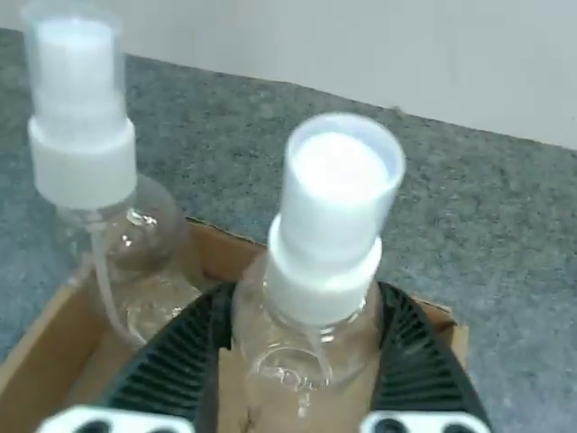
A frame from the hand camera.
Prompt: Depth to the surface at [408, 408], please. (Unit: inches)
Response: 3.3 in

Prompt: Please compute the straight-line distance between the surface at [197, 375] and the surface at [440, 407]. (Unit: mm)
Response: 51 mm

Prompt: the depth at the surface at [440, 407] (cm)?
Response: 8.2 cm

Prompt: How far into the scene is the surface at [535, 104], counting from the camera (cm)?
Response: 25.6 cm

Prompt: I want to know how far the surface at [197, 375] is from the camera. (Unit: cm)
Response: 8.8 cm

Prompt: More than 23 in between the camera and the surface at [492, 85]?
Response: nope

